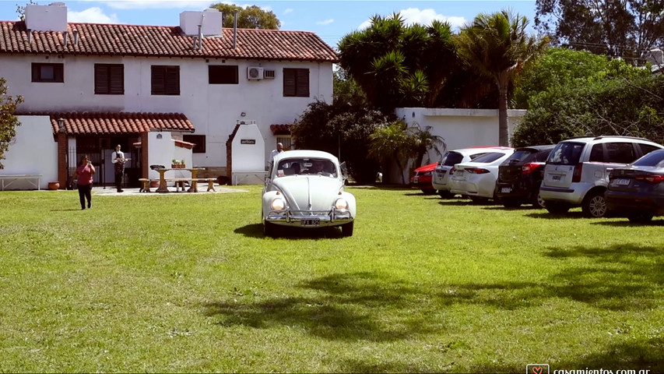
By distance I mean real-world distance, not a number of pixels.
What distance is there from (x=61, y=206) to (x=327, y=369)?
20449mm

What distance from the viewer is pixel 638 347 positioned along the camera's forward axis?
7.28 meters

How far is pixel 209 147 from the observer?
143 ft

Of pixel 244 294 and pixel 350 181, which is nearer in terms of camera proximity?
pixel 244 294

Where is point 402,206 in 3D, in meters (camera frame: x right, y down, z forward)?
(1.86, 0.53, 23.41)

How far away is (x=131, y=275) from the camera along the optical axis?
37.8ft

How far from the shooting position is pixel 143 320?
8.50 metres

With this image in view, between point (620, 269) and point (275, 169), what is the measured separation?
758 cm

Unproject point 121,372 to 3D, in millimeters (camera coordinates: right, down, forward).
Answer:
(-1562, 1374, 6535)

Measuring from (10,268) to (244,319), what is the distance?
4999 mm

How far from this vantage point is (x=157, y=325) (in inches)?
326

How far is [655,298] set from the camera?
31.1 feet

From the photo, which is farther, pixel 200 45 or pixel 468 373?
pixel 200 45

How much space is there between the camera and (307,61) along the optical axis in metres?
44.3

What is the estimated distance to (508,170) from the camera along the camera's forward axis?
21969 millimetres

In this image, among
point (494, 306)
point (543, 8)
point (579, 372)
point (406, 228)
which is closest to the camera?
point (579, 372)

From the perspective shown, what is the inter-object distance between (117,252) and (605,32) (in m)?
56.9

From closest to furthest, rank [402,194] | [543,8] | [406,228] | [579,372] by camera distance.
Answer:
1. [579,372]
2. [406,228]
3. [402,194]
4. [543,8]

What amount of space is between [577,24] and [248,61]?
3152 cm

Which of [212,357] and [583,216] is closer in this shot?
[212,357]

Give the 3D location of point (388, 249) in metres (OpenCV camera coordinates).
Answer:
(0.89, 1.00, 14.00)

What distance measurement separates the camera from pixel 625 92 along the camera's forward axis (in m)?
30.7

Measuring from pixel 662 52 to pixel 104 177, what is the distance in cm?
3216
